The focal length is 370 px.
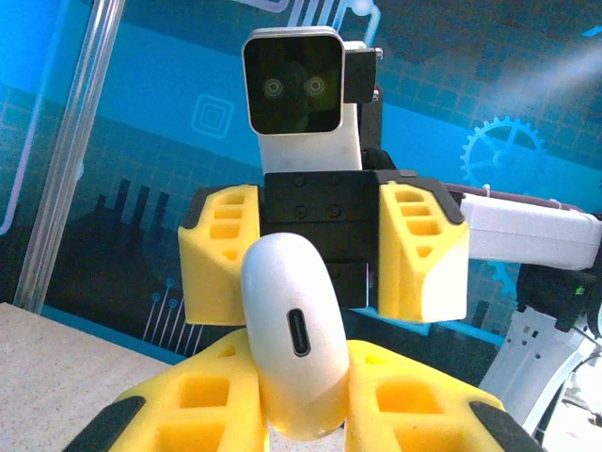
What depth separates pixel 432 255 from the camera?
10.9 centimetres

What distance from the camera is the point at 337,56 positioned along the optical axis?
0.150 metres

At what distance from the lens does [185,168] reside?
0.731 metres

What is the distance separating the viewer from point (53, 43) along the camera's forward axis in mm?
642

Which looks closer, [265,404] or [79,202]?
[265,404]

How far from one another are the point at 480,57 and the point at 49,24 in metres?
0.764

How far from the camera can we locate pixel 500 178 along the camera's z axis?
0.679 metres

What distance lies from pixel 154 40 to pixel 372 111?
25.03 inches

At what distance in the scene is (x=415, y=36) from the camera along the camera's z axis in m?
0.676

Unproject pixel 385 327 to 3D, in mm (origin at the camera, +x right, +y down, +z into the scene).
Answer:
(163, 196, 707)

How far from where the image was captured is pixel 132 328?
0.757m

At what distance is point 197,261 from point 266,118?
78 millimetres

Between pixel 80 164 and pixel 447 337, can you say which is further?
pixel 80 164

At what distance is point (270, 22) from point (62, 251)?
63.0 cm

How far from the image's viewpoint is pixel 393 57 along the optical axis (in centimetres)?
68.1

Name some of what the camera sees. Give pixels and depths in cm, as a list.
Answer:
- white charging case (293, 340): 7.0 cm

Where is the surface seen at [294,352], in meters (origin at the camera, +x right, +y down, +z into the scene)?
(-0.001, 0.024, 0.070)

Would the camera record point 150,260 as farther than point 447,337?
Yes
